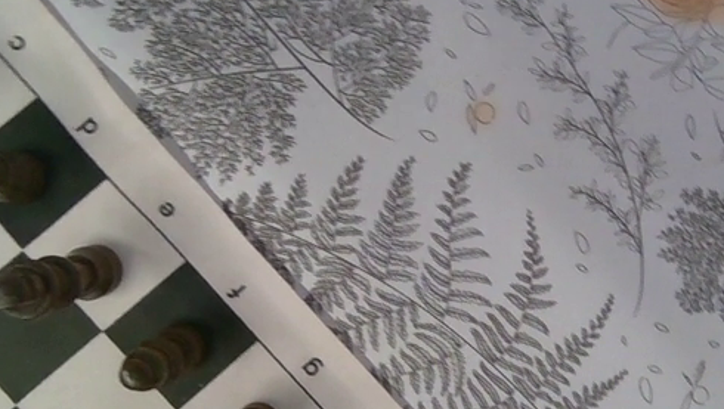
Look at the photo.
- What distance is the surface at (712,260) from the camera at?
- 218 mm
- Compute the depth of the surface at (407,8) in camera coordinates.
- 227 mm
- the depth at the surface at (427,396)?
- 222 mm
- Camera distance of the surface at (610,284)?
- 220 mm
- How far does the camera sit from the surface at (104,213)?
- 229 mm
- I'd like the distance from the camera to the surface at (96,309).
- 228 mm
- how far away is the surface at (337,335) from the camera in this shot
- 224 mm
- Next, the distance between the surface at (104,213) and the surface at (96,309).
- 33 mm
